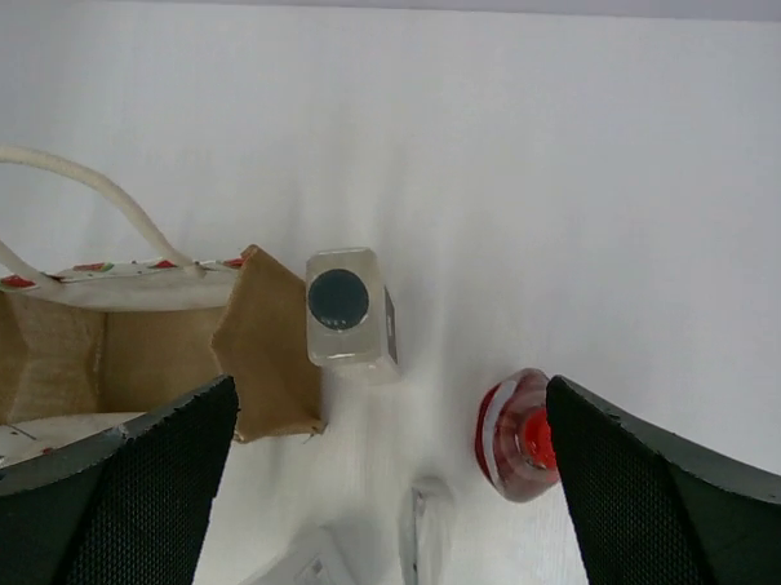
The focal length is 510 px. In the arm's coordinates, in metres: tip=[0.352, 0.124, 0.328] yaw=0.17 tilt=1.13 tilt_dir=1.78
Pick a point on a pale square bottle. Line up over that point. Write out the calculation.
Pale square bottle: at (351, 310)
Going straight down, the gripper lands at: (421, 426)
Offset right in the image ≈ -0.035 m
Offset up in the image ≈ 0.060 m
Image right, in the arm's axes = (cos(yaw), sin(yaw)) = (cos(0.17), sin(0.17)) = (0.986, 0.169)
Image up, in the arm's axes = (-sin(yaw), cos(yaw)) = (-0.169, 0.986)
Move = offset right * image right + offset up * image up = -0.035 * (0.986, 0.169) + 0.060 * (-0.169, 0.986) = (-0.045, 0.053) m
Target = tip + move = (0.352, 0.124) + (-0.045, 0.053) = (0.307, 0.177) m
Length of the move = sqrt((-0.045)^2 + 0.053^2) = 0.070 m
Lined up to begin with (within 0.02 m)? 0.070 >= 0.02, so no
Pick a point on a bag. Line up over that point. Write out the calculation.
Bag: at (105, 336)
Going straight down, the gripper lands at: (421, 426)
Offset right in the image ≈ -0.298 m
Offset up in the image ≈ 0.082 m
Image right, in the arm's axes = (cos(yaw), sin(yaw)) = (cos(0.17), sin(0.17)) = (0.986, 0.169)
Image up, in the arm's axes = (-sin(yaw), cos(yaw)) = (-0.169, 0.986)
Move = offset right * image right + offset up * image up = -0.298 * (0.986, 0.169) + 0.082 * (-0.169, 0.986) = (-0.308, 0.030) m
Target = tip + move = (0.352, 0.124) + (-0.308, 0.030) = (0.044, 0.154) m
Length of the move = sqrt((-0.308)^2 + 0.030^2) = 0.309 m
Lined up to begin with (within 0.02 m)? 0.309 >= 0.02, so no
